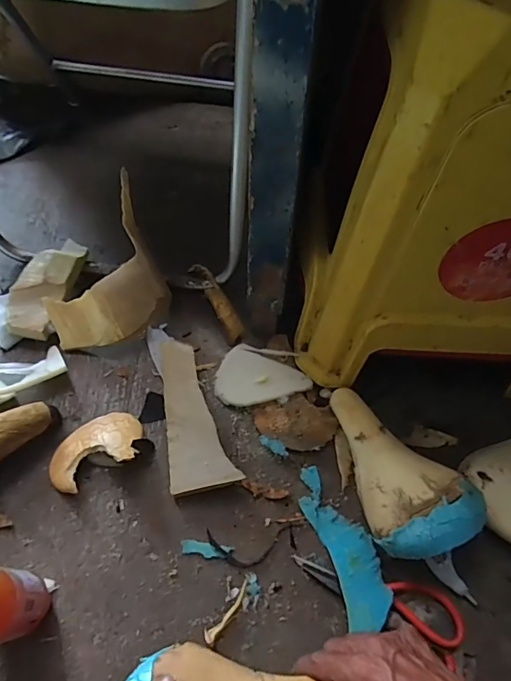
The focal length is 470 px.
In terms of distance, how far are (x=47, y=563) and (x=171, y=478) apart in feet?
0.563

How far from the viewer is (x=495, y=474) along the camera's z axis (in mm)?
596

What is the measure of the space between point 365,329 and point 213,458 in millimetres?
258

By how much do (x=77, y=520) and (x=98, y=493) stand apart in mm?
39

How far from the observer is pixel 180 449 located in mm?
630

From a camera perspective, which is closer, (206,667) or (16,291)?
(206,667)

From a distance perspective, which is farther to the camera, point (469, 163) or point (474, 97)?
point (469, 163)

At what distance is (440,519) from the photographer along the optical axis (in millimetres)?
518

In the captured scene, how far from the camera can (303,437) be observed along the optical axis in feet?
2.130

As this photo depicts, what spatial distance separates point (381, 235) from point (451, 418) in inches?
14.13

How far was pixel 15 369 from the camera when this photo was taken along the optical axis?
668 mm

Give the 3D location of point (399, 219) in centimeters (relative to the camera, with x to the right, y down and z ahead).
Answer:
(14.1, -11.9, 46.1)

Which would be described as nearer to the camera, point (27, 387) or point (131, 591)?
point (131, 591)

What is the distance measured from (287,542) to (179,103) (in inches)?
35.16

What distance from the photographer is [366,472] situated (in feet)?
1.964

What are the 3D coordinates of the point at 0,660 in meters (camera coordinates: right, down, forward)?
(-0.278, 0.350, 0.514)

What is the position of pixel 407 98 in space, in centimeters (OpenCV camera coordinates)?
(12.4, -19.8, 38.4)

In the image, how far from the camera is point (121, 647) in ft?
1.736

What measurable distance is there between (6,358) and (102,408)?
0.173m

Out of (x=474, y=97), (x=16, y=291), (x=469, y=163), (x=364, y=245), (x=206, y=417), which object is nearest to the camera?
(x=474, y=97)

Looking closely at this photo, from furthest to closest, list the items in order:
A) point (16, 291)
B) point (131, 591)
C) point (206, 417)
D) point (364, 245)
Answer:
point (16, 291) → point (206, 417) → point (131, 591) → point (364, 245)

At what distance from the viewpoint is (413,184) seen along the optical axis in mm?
426

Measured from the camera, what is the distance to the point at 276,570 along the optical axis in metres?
0.574
